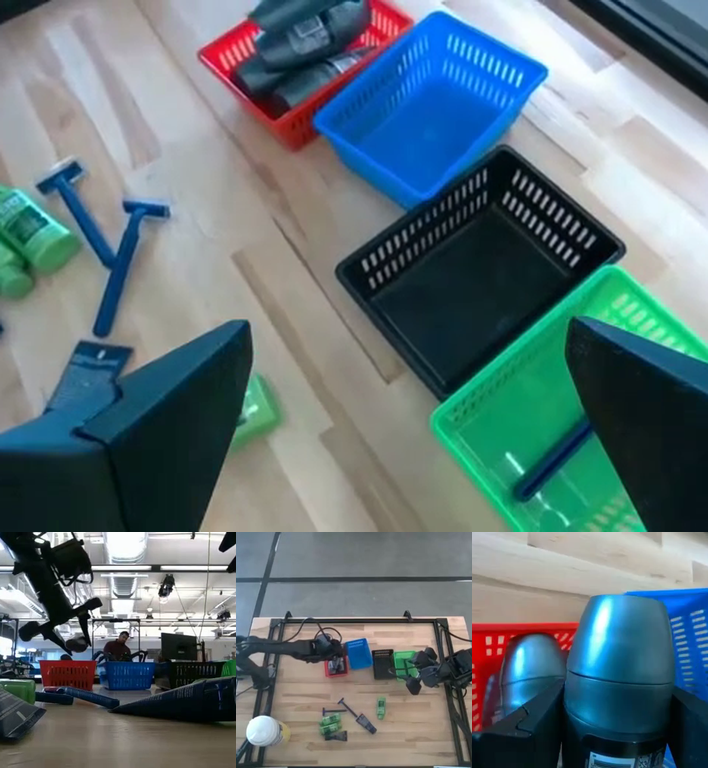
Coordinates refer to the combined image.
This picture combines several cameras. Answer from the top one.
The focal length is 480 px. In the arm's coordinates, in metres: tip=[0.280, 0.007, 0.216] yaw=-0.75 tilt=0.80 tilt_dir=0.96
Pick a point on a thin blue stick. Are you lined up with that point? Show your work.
Thin blue stick: pixel (555, 458)
Going straight down, the gripper lands at: (438, 430)
Error right in the picture ≈ 0.070 m
Error up in the picture ≈ -0.012 m
Picture right, in the arm's axes = (cos(yaw), sin(yaw)) = (cos(-0.75), sin(-0.75)) = (0.732, -0.682)
Picture up, in the arm's axes = (-sin(yaw), cos(yaw)) = (0.682, 0.732)
Move = error right × picture right + error up × picture up = 0.070 × (0.732, -0.682) + (-0.012) × (0.682, 0.732) = (0.043, -0.057) m
Target = tip + move = (0.280, 0.007) + (0.043, -0.057) = (0.323, -0.050) m
Length of the move = √(0.043² + (-0.057)²) = 0.071 m
Lined up (within 0.02 m)? 0.071 ≥ 0.02, so no
